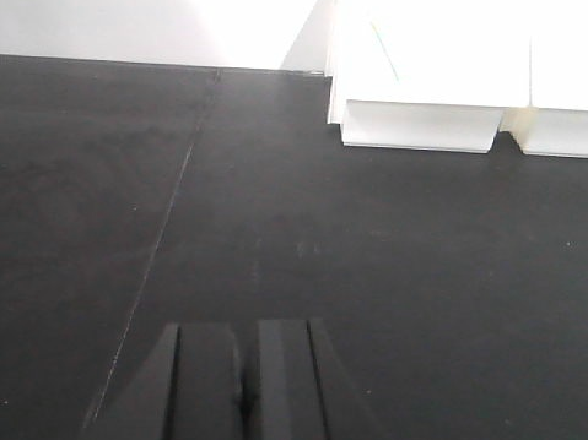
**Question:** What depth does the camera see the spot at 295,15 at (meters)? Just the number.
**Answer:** 0.695

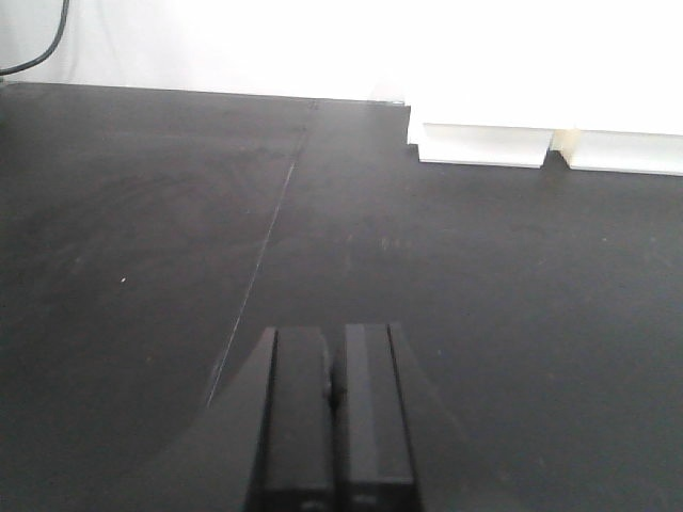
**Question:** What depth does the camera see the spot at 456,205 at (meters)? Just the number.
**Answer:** 0.494

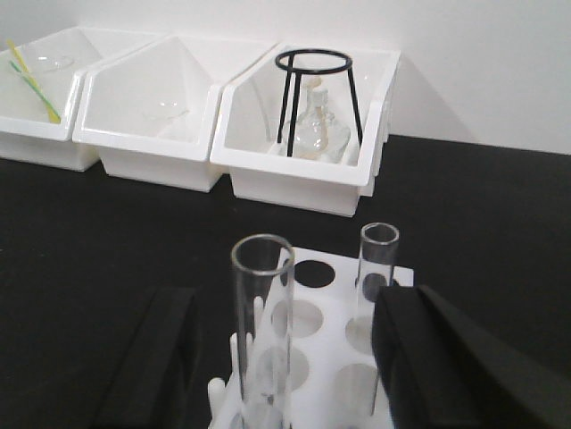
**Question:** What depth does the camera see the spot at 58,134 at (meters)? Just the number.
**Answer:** 0.471

